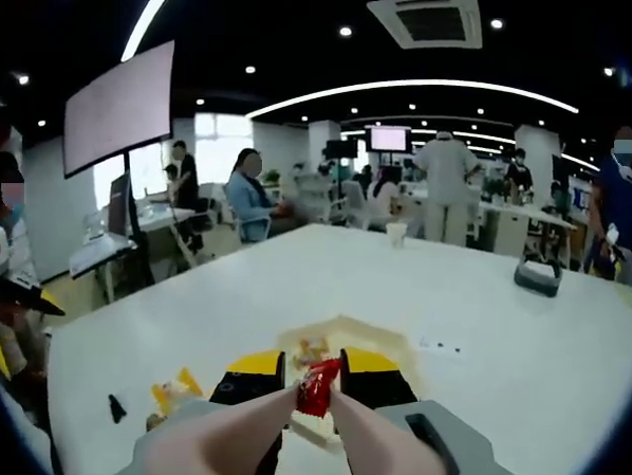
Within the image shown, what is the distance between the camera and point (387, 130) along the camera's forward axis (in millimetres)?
2503

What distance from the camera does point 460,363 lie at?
0.254 meters

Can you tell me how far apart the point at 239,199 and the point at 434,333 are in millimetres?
1762

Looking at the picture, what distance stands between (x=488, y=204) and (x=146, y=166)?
18.302ft

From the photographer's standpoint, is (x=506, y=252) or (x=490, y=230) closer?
(x=506, y=252)

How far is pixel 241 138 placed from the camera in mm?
4911

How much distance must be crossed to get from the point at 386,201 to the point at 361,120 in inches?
168.38

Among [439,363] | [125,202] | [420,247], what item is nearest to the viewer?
[439,363]

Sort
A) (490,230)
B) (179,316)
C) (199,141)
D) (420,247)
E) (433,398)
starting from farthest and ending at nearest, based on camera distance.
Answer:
(199,141)
(490,230)
(420,247)
(179,316)
(433,398)

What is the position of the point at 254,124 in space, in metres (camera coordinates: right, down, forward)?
(-1.564, -2.905, 5.053)

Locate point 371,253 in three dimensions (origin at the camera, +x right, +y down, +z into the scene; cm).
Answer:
(18.3, 5.2, 72.1)

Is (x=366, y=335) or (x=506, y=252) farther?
(x=506, y=252)

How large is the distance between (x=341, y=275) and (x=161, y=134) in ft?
2.184

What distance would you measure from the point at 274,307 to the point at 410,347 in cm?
28.0

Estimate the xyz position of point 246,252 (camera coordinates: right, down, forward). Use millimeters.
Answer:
(-245, 51, 766)

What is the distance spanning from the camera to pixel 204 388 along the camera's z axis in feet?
0.760

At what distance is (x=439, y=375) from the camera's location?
0.799ft

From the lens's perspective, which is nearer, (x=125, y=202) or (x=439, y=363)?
(x=439, y=363)

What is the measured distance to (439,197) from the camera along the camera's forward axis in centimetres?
189.4

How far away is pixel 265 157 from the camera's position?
214.68 inches

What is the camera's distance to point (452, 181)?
1762 millimetres

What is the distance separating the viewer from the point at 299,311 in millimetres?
428

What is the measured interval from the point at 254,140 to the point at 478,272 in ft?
18.579
